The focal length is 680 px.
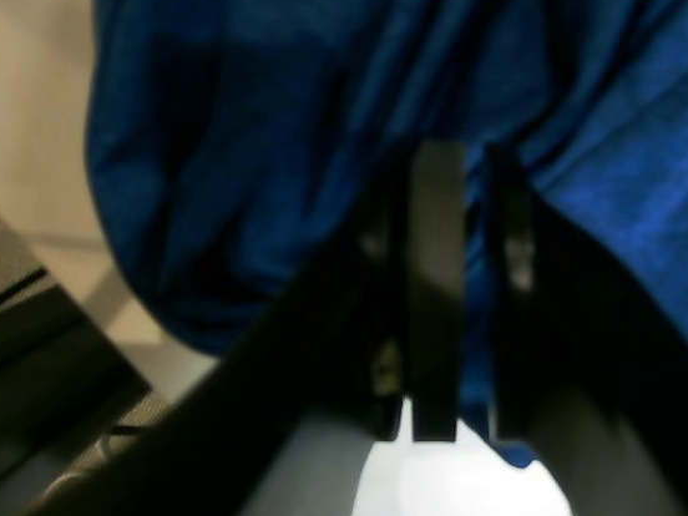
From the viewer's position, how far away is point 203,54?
14.6 centimetres

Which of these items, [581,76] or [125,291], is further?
[125,291]

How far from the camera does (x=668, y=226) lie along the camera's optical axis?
5.74 inches

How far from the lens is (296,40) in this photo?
0.141 m

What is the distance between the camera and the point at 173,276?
0.510 ft

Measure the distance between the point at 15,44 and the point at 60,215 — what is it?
41mm

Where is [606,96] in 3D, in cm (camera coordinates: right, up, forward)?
(5.5, 3.4, 13.6)

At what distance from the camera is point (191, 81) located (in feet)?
0.487

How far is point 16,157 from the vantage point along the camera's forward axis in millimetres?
181

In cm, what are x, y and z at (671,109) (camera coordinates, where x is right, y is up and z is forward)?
(7.0, 3.2, 13.6)

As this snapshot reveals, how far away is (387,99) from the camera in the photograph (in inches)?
5.53

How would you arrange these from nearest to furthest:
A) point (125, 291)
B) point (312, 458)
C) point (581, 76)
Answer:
point (312, 458), point (581, 76), point (125, 291)

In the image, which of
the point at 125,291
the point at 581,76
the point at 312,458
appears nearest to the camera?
the point at 312,458

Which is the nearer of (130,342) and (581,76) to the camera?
(581,76)

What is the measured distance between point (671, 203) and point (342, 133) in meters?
0.074

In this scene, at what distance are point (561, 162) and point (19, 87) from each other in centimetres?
12.8

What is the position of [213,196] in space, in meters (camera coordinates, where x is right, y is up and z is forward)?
(-0.026, 0.013, 0.151)

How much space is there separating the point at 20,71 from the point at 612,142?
0.137m

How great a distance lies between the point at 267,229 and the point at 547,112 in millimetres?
65

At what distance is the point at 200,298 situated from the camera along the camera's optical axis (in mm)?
158

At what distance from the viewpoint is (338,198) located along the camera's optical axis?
14.8 centimetres
